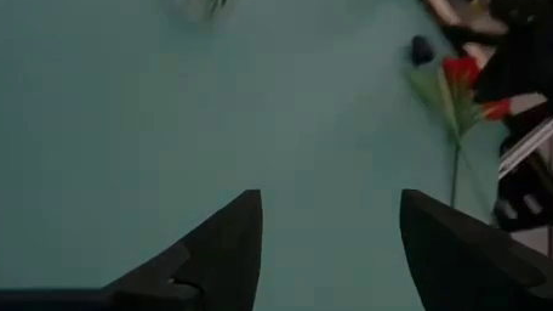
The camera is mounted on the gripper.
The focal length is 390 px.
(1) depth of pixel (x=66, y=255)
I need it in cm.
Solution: About 23.6 centimeters from the camera.
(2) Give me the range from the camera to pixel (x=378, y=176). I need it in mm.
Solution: Estimated at 437 millimeters.
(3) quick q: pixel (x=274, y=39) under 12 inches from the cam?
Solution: No
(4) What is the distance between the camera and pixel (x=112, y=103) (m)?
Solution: That's 0.283 meters.
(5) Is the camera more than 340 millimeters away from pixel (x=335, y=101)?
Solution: Yes
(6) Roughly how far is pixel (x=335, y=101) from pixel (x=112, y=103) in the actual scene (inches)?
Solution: Best guess: 9.5 inches.
